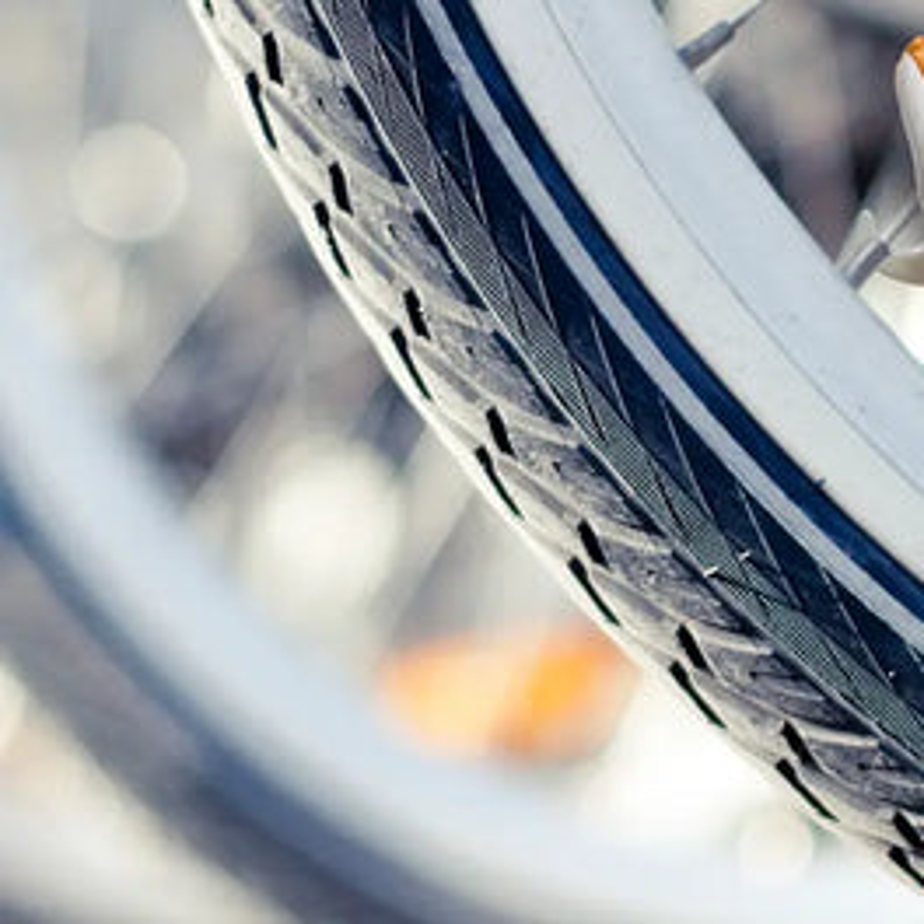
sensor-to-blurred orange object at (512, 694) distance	4 feet
